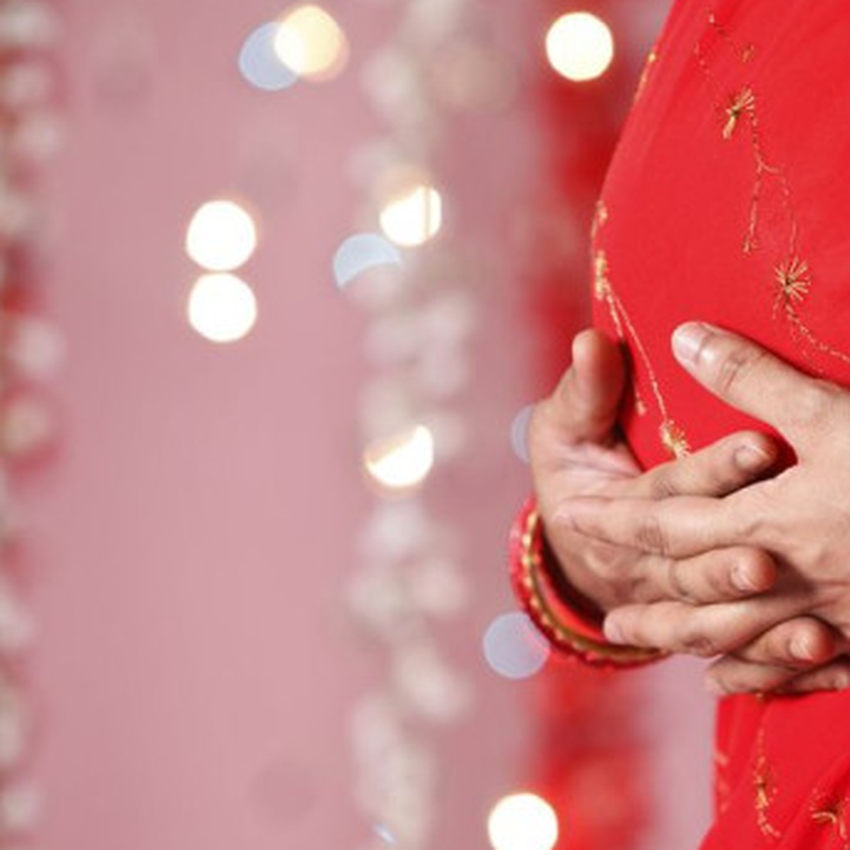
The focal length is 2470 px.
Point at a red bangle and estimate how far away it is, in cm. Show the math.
Location: (556, 603)
Edge pixels: (509, 534), (608, 665)
Size in pixels = sqrt((608 - 509)**2 + (665 - 534)**2) = 164 px
Physical size ~ 5.6 cm
Distance = focal length * physical size / size in pixels = 2470 * 5.6 / 164 = 84.3 cm
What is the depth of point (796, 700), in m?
0.756
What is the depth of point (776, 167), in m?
0.732
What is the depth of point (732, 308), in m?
0.744
